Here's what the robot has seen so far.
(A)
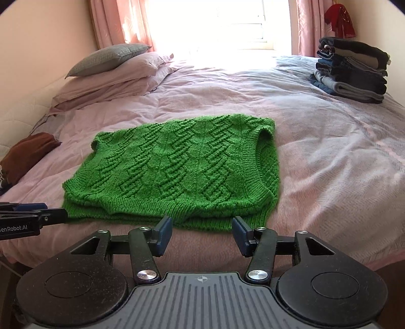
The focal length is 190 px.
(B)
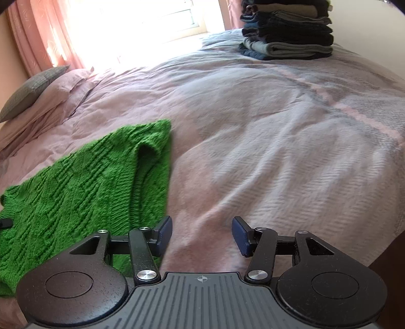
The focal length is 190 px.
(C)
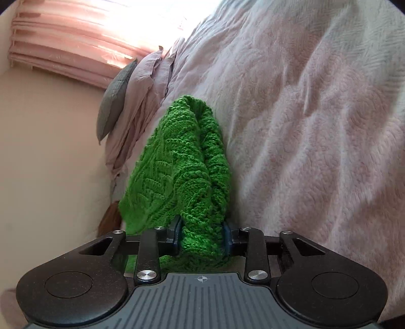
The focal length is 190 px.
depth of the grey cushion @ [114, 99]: 0.80 meters
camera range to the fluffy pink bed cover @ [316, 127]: 0.12 meters
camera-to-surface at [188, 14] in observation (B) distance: 1.95 meters
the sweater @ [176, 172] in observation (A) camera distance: 0.30 meters
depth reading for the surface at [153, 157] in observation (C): 0.19 meters
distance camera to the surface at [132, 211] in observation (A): 0.24 meters
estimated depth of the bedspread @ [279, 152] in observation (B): 0.19 meters
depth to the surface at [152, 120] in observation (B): 0.35 meters
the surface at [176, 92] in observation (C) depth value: 0.57 meters
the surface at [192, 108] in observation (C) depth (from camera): 0.21 meters
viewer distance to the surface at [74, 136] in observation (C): 1.44 meters
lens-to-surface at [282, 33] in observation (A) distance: 1.74 meters
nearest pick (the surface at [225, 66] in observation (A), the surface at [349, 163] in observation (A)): the surface at [349, 163] in observation (A)
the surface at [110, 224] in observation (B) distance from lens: 0.18 meters
